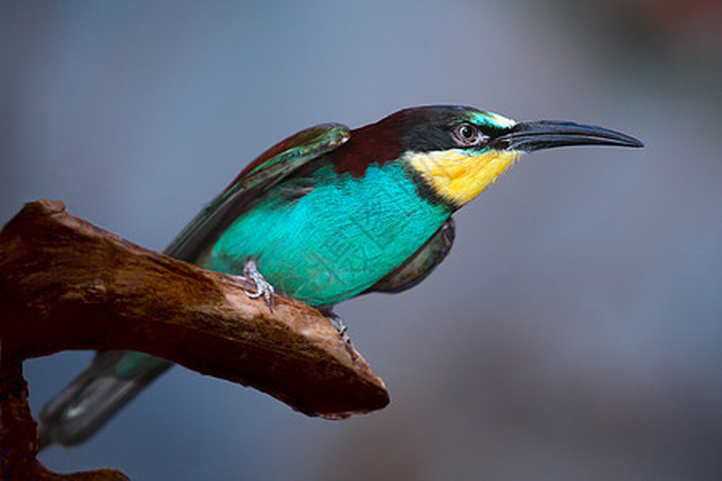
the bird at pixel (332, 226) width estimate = 5 centimetres
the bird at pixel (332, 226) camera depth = 31 centimetres
